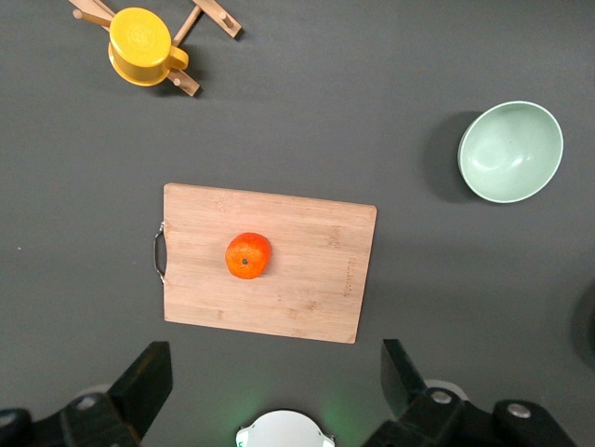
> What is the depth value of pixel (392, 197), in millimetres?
Its depth is about 556 millimetres.
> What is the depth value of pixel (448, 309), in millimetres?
Its depth is about 598 millimetres.
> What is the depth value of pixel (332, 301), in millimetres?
Its depth is about 593 millimetres.
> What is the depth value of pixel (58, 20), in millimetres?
Its depth is about 514 millimetres.
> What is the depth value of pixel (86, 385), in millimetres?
Its depth is about 672 millimetres.
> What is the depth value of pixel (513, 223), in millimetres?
Its depth is about 556 millimetres.
